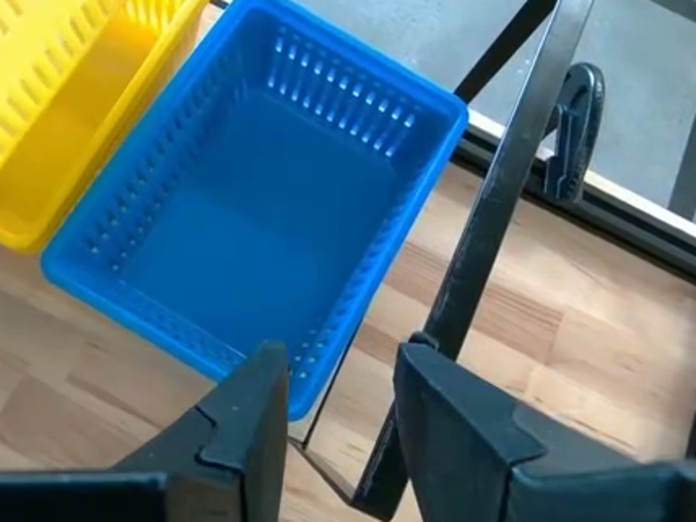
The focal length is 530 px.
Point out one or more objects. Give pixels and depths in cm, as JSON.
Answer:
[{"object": "blue basket", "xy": [251, 220], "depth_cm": 28.1}]

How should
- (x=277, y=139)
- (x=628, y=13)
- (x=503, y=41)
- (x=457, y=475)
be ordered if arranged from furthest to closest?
(x=628, y=13) → (x=277, y=139) → (x=503, y=41) → (x=457, y=475)

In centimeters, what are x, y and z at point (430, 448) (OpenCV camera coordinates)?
(1.3, 3.0, 8.5)

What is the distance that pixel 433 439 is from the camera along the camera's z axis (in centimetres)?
8.4

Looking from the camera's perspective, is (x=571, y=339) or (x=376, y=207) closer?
(x=376, y=207)

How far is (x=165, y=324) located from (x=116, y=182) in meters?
0.062

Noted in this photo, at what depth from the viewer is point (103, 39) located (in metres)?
0.282

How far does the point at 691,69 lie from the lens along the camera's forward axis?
1.555 meters

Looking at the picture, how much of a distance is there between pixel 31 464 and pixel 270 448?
26.1 centimetres

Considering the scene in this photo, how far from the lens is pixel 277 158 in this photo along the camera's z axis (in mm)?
289

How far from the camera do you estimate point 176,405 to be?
0.944ft

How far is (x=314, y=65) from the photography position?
261mm

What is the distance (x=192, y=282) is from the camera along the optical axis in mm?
267

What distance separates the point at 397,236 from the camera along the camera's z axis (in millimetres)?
241

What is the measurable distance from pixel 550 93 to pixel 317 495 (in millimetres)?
236

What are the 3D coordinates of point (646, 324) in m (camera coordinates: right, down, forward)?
(0.194, 0.042, 0.365)

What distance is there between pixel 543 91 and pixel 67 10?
0.207m

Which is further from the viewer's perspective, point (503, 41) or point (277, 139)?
point (277, 139)
